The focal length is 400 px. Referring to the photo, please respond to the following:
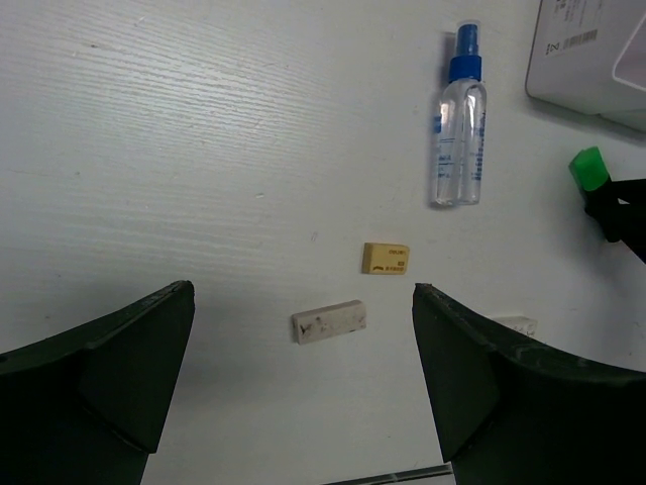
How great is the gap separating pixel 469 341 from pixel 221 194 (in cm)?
19.6

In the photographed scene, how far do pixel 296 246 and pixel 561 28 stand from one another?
267 mm

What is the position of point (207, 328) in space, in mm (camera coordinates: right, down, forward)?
(-72, 55, 265)

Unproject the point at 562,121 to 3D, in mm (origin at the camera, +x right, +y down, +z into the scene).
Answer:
(225, -113, 357)

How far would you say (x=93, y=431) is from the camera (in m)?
0.084

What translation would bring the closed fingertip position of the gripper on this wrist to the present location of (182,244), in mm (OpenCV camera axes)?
(-79, -18, 100)

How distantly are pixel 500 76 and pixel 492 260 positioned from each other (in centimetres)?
15.4

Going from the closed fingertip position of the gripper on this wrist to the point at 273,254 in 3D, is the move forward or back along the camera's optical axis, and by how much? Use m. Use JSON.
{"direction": "forward", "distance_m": 0.124}

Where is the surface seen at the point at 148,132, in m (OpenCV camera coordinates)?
(-0.098, -0.067, 0.232)

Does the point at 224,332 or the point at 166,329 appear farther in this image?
the point at 224,332

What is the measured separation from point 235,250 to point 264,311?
1.92 inches

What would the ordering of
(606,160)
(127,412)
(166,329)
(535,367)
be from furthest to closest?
(606,160)
(166,329)
(127,412)
(535,367)

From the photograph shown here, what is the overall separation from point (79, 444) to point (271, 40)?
0.793 ft

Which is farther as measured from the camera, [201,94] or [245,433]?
[245,433]

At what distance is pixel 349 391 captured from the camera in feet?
1.037

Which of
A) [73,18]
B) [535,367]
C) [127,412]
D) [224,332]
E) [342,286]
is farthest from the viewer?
[342,286]

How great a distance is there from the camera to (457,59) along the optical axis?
0.283m

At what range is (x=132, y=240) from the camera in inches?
9.40

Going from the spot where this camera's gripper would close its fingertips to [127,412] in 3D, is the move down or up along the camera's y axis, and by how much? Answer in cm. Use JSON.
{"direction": "down", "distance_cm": 2.5}

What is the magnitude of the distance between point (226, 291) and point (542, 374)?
22.3 centimetres

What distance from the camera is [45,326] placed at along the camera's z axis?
0.228m

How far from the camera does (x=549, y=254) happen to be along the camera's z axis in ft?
1.239

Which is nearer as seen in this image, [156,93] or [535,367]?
[535,367]

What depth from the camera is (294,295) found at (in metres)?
0.285

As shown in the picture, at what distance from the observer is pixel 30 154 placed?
212mm

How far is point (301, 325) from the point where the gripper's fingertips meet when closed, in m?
0.135

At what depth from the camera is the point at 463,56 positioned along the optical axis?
28.1 cm
